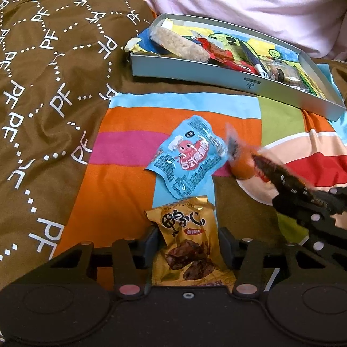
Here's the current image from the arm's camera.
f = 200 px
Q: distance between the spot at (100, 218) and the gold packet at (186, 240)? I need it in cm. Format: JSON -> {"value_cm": 7.3}
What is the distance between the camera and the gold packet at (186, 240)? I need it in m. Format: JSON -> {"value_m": 0.143}
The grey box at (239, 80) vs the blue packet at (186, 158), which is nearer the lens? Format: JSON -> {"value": "blue packet"}
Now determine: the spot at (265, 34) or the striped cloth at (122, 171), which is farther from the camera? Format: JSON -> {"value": "spot at (265, 34)"}
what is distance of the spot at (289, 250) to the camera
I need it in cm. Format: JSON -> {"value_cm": 7.7}
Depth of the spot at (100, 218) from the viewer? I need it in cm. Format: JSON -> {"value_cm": 15.7}
